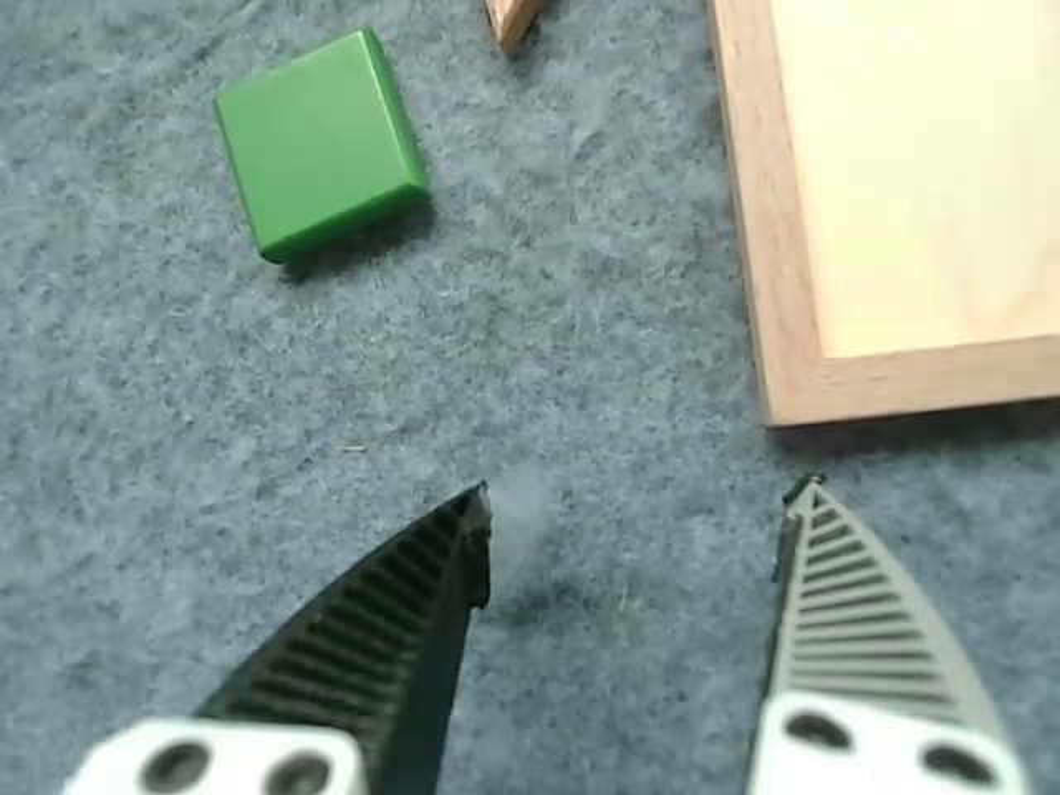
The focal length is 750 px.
the green square how wide
3.5 cm

Compute the depth of the green square in camera coordinates.
14.3 cm

